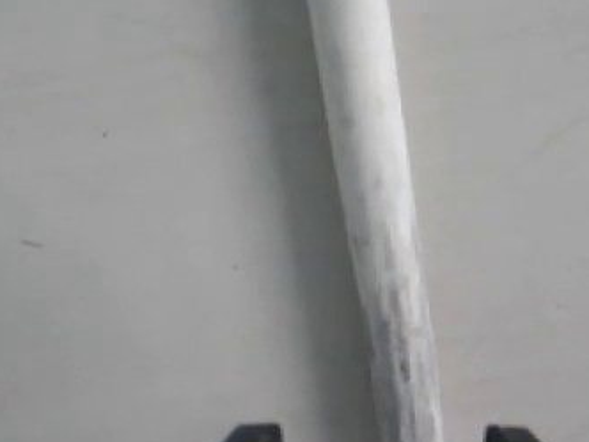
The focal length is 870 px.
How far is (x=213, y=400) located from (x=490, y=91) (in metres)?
0.088

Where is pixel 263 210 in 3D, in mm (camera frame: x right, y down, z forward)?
(-6, -2, 178)

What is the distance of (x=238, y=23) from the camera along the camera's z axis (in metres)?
0.166

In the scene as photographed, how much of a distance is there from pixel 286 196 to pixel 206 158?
17 millimetres

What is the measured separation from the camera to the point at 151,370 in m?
0.190

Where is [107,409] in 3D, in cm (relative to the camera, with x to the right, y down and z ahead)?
(-4.0, 4.1, 19.3)

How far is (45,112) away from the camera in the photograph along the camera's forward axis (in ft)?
0.566

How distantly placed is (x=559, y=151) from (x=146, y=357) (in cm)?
9.6

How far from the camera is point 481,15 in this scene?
0.164 m

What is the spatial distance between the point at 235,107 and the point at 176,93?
11mm

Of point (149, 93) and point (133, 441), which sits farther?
point (133, 441)

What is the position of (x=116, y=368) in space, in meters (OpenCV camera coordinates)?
(-0.038, 0.031, 0.190)

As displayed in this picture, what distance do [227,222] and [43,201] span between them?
3.6 centimetres

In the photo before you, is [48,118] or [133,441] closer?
[48,118]

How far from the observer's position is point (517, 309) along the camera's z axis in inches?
7.21

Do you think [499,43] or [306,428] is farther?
[306,428]

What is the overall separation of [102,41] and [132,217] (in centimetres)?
3.4

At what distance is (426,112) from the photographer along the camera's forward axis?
170 millimetres

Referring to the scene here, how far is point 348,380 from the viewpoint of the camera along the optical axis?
189 millimetres

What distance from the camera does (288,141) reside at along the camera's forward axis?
0.173 metres

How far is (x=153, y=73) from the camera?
0.170m
